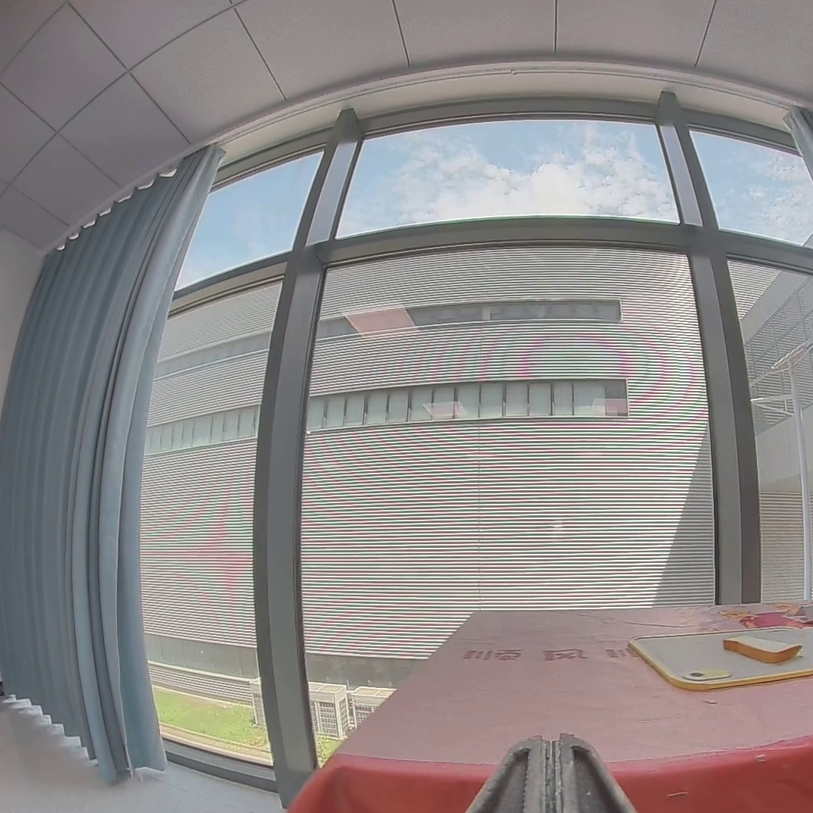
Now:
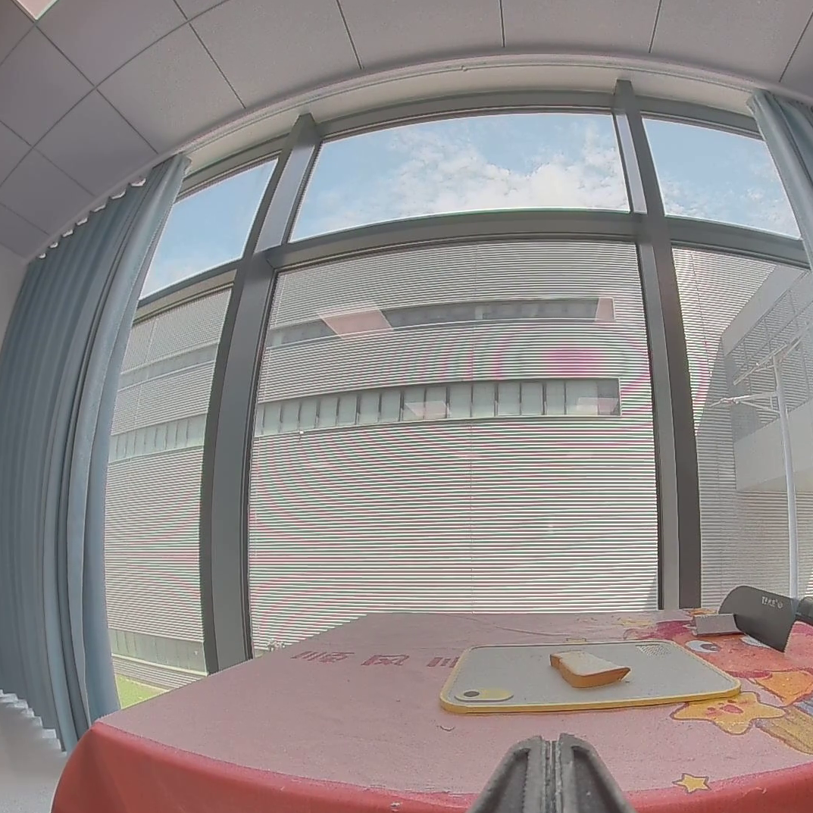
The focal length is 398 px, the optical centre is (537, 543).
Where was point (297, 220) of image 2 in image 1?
[342, 216]
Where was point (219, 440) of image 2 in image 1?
[274, 437]
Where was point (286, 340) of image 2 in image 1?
[338, 337]
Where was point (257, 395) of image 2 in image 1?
[305, 392]
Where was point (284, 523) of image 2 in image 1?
[342, 522]
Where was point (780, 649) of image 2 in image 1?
out of view
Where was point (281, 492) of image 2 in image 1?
[338, 491]
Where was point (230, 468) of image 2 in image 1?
[284, 466]
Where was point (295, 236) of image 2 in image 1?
[342, 232]
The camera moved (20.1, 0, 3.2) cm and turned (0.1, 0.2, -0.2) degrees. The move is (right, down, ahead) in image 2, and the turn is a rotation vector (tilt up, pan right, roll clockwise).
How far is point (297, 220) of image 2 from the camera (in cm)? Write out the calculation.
Match in image 1: (342, 216)
Lens distortion: too large to triangulate
Depth by eye ≈ 120.2 cm
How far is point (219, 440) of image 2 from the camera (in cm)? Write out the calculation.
Match in image 1: (274, 437)
Lens distortion: too large to triangulate
Depth by eye ≈ 106.2 cm
